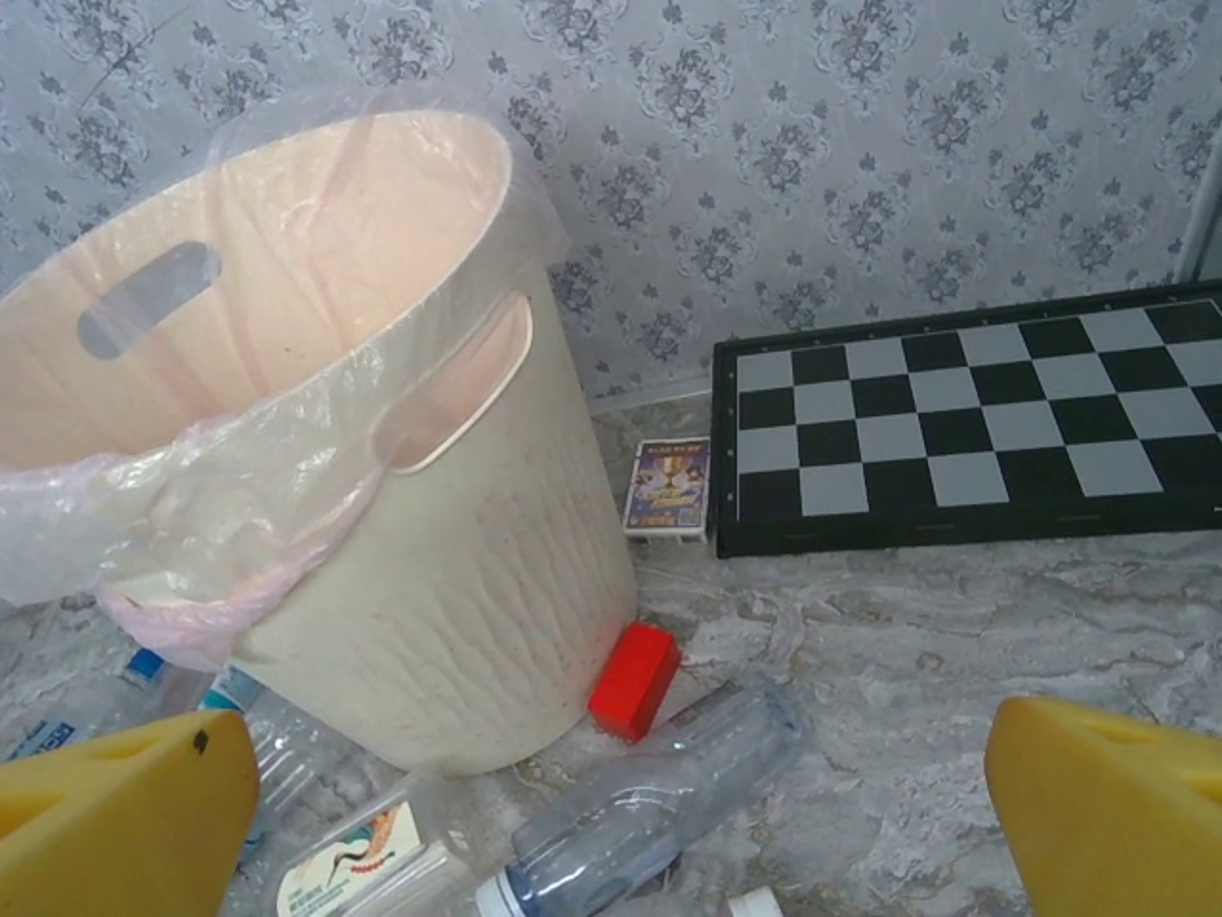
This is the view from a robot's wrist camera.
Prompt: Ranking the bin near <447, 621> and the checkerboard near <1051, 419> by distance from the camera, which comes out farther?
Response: the checkerboard

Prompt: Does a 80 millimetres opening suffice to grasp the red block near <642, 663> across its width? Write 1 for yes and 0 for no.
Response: 1

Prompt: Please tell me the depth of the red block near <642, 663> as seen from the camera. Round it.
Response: 17 inches

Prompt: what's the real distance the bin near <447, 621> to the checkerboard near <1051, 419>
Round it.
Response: 15 inches

